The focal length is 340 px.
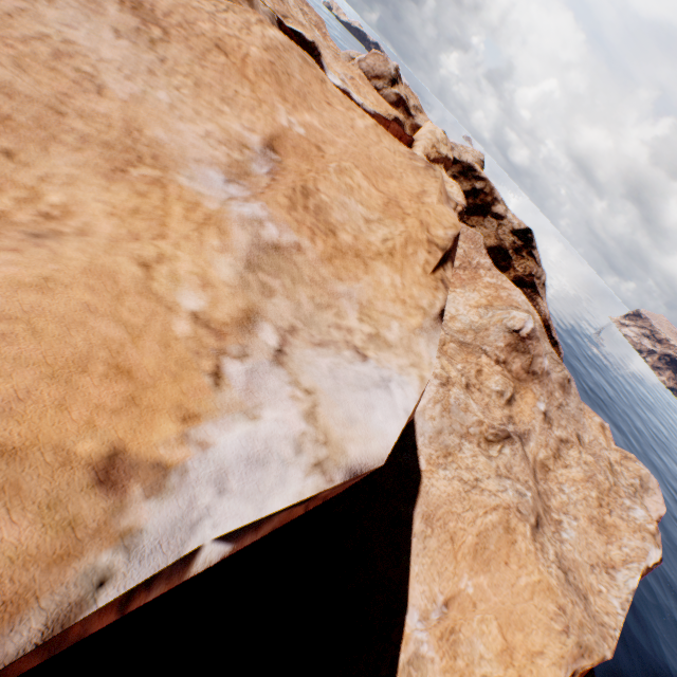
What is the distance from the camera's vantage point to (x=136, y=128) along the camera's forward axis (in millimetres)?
4457

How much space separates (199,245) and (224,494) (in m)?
2.75

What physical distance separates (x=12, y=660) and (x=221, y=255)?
3569 millimetres

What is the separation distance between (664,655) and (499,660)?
27.6 metres

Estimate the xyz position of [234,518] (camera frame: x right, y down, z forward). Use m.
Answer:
(-0.82, 1.42, 2.66)

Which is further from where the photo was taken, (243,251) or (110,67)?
(110,67)

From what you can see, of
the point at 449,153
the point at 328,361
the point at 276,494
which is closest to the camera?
the point at 276,494

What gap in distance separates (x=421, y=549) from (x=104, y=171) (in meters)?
14.5

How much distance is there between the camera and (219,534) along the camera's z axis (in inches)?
101

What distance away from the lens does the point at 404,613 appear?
38.0 feet

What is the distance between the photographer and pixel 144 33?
5.34 metres

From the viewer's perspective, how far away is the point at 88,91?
4.33m

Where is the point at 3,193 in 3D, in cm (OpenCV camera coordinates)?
(-303, -132, 306)

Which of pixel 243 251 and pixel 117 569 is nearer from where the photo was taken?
pixel 117 569

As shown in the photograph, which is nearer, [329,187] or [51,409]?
[51,409]

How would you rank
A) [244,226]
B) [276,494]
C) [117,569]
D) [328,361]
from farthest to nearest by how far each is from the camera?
[244,226]
[328,361]
[276,494]
[117,569]

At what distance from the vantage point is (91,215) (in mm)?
3424

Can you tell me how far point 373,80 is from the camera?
46312 mm

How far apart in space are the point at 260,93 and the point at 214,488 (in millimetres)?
6485

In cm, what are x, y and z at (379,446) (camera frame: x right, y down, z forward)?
(45, 119, 371)

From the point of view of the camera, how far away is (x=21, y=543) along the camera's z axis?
1.60m

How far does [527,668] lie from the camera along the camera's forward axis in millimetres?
11086

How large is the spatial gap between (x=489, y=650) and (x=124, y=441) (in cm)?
1483
